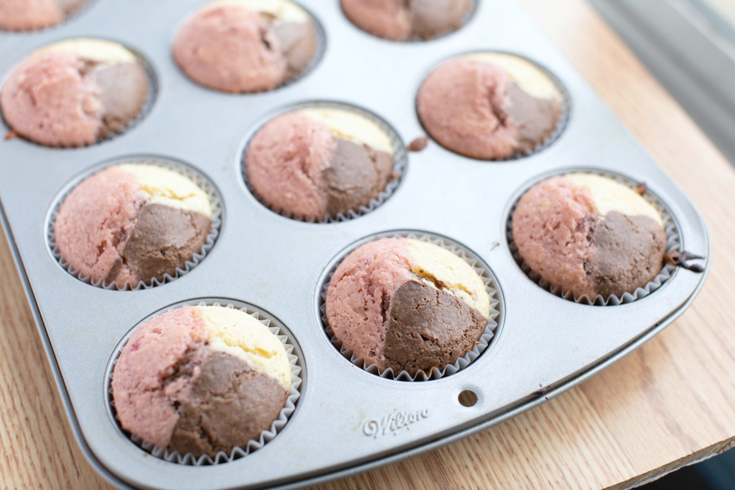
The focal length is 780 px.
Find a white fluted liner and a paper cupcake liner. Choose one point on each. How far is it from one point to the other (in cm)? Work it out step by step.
White fluted liner: at (167, 278), depth ≈ 29.8 cm
Paper cupcake liner: at (237, 449), depth ≈ 25.6 cm
Gap in the image plane ≈ 6.4 cm
Depth gap = 29.8 − 25.6 = 4.2 cm
Straight-line distance = √(gap in the image plane² + depth gap²) = √(6.4² + 4.2²) = 7.7 cm
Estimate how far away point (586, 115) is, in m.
0.348
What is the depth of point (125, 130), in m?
0.343
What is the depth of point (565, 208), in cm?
30.3
